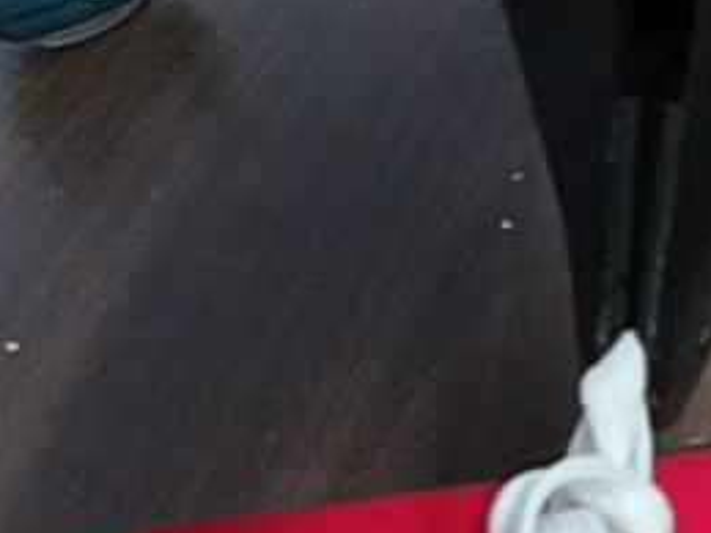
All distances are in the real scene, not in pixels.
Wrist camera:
line length the point at (x=413, y=89) to the point at (x=657, y=265): 200 millimetres
the point at (x=484, y=454) distance from lens: 204 millimetres
the point at (x=657, y=265) distance from viewpoint: 132 millimetres
the point at (x=690, y=160) camera range: 124 millimetres
closer to camera (the point at (x=262, y=413) vs the point at (x=413, y=89)): the point at (x=262, y=413)
distance camera to the point at (x=12, y=487): 230 millimetres
the point at (x=146, y=364) depth (from camera): 251 millimetres
